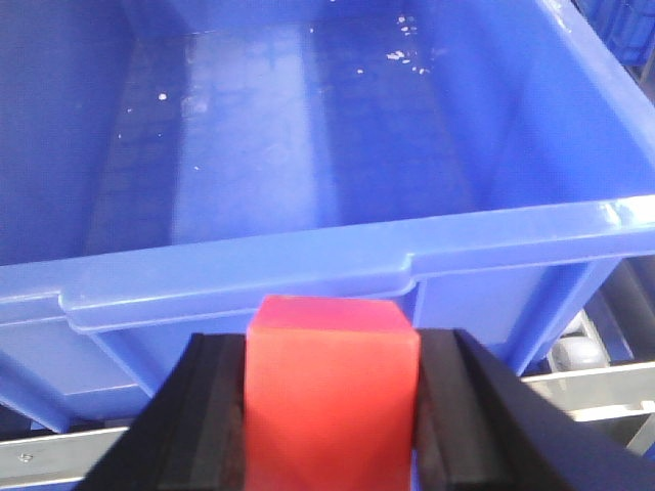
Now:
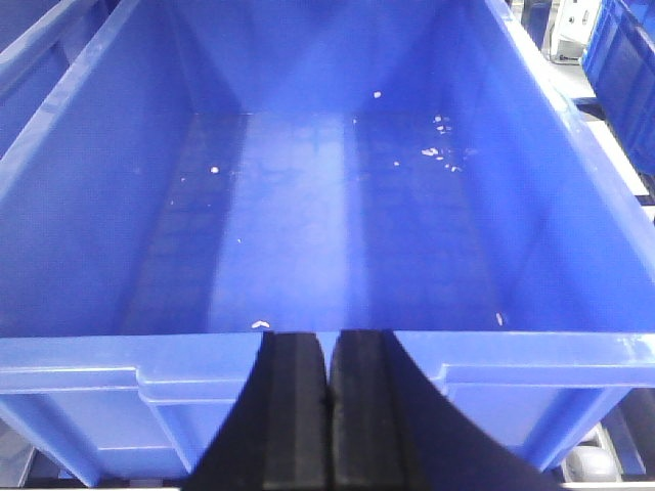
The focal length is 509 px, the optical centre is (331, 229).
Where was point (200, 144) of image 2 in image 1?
[144, 72]
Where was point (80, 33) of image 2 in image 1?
out of view
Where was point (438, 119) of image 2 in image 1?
[402, 19]
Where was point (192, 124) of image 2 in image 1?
[134, 50]
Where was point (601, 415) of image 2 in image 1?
[587, 296]
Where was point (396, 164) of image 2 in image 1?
[360, 72]
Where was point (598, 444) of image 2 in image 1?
[584, 333]
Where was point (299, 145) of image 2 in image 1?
[253, 62]
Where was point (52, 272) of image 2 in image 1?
out of view
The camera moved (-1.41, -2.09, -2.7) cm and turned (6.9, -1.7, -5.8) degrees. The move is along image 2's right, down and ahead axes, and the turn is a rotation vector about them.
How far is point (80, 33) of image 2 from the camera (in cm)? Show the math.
In image 1: out of view, so can't triangulate
Depth by eye ≈ 48.5 cm
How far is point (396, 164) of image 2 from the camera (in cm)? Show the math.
In image 1: (360, 72)
Lens distortion: small
Corrected for the turn = (360, 72) rotated by (-6.9, 1.7, 5.8) degrees = (386, 141)
Shift in y = 141 - 164 = -23 px
Pixels from centre = 141 - 229 = -88 px
Depth = (focal length * move down - pixels from centre * move ahead) / shift = (509 * (-2.09) - (-88) * (-2.7)) / (-23) = (-1063.81 - 237.6) / (-23) = -1301.41 / (-23) = 56.6 cm
